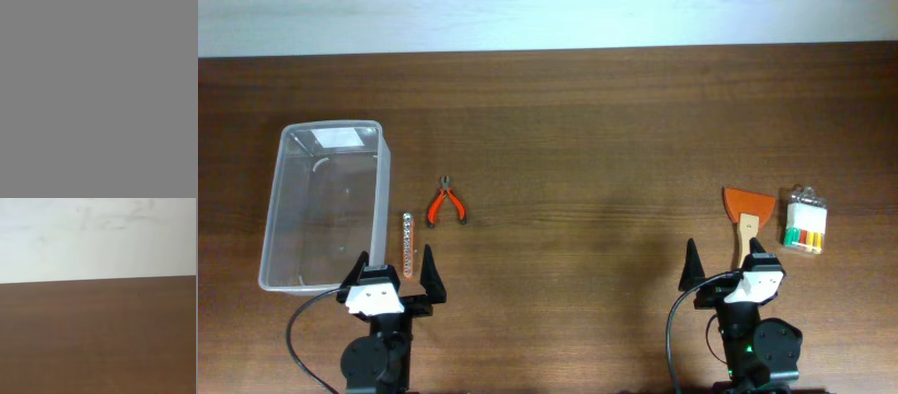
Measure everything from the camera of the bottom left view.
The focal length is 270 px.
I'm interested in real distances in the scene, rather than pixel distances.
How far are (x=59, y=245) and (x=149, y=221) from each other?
197 millimetres

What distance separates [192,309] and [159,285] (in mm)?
110

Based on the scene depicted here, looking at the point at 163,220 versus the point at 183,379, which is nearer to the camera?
the point at 183,379

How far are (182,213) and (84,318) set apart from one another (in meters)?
0.308

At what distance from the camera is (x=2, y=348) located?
0.399m

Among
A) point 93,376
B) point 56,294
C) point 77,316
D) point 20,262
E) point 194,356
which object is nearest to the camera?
point 93,376

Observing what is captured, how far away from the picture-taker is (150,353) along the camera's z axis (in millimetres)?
390

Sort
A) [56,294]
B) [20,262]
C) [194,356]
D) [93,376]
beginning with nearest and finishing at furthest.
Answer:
[93,376] → [194,356] → [56,294] → [20,262]

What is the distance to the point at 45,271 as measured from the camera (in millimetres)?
619

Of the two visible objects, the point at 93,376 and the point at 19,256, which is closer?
the point at 93,376

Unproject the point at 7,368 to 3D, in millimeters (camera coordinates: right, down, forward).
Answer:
(-125, 100, 358)

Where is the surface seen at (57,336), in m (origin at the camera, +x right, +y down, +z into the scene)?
(-0.066, 0.065, 0.429)

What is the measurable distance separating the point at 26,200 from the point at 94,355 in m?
0.352

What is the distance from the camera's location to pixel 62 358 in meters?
0.379

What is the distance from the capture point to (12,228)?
0.571m

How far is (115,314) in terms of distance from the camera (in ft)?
1.601

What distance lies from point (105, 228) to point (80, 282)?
129mm

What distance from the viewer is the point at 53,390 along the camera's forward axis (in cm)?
32.3

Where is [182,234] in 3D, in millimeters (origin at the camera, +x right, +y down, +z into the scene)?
(179, -131, 607)

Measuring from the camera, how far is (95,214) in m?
0.573

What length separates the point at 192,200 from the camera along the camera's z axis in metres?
0.578

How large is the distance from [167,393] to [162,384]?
1.6 centimetres

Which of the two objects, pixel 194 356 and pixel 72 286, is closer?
pixel 194 356
